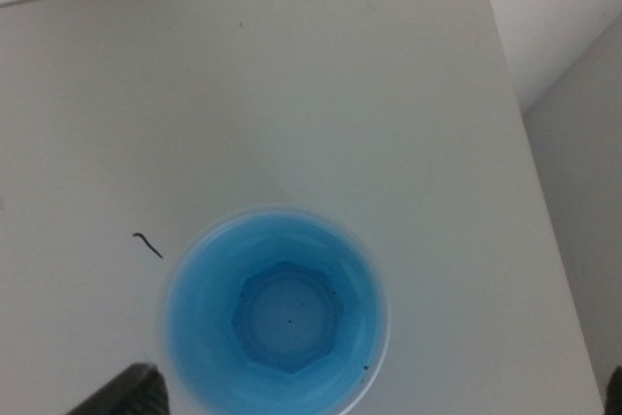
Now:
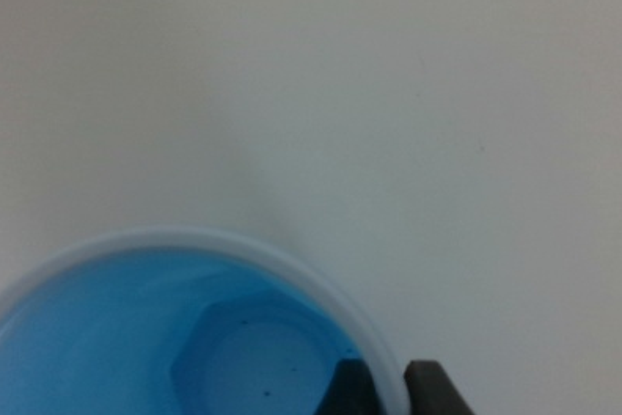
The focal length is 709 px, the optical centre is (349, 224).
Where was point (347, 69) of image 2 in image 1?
[359, 116]
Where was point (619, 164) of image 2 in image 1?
[527, 176]
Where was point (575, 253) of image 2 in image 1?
[500, 230]
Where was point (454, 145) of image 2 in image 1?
[425, 163]
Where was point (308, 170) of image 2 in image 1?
[334, 177]
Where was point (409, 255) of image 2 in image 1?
[396, 230]
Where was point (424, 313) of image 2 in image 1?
[406, 266]
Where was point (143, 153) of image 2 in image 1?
[233, 165]
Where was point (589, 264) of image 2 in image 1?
[508, 237]
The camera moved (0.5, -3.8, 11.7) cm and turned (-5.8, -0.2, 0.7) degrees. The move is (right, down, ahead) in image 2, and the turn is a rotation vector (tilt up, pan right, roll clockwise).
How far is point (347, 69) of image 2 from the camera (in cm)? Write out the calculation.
Match in image 1: (359, 116)
Lens distortion: small
Corrected for the turn = (359, 116) rotated by (5.8, 0.2, -0.7) degrees = (360, 41)
Shift in y = 41 - 69 = -28 px
Pixels from centre = 41 - 224 = -183 px
Depth = (focal length * move down - pixels from centre * move ahead) / shift = (709 * (-3.8) - (-183) * 11.7) / (-28) = (-2694.2 - (-2141.1)) / (-28) = -553.1 / (-28) = 19.8 cm
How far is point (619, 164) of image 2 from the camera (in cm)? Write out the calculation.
Match in image 1: (527, 176)
Lens distortion: small
Corrected for the turn = (527, 176) rotated by (5.8, 0.2, -0.7) degrees = (531, 101)
Shift in x = 531 - 619 = -88 px
Pixels from centre = 531 - 349 = 182 px
Depth = (focal length * move right - pixels from centre * move ahead) / shift = (709 * 0.5 - 182 * 11.7) / (-88) = (354.5 - 2129.4) / (-88) = -1774.9 / (-88) = 20.2 cm
